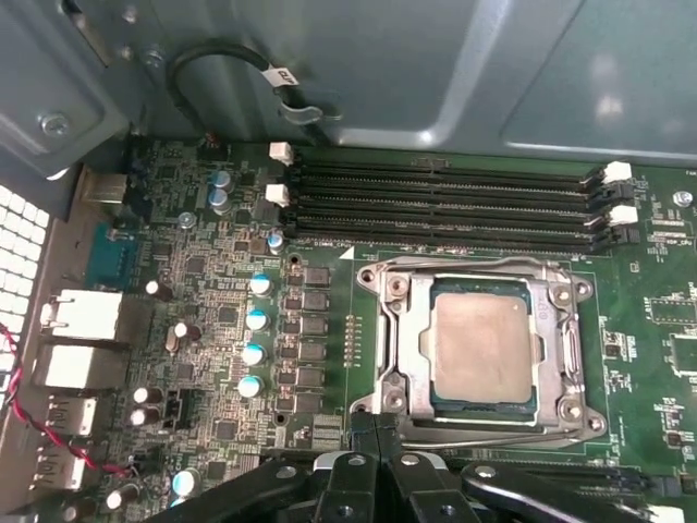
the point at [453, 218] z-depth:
7.6 inches
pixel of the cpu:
[482, 347]
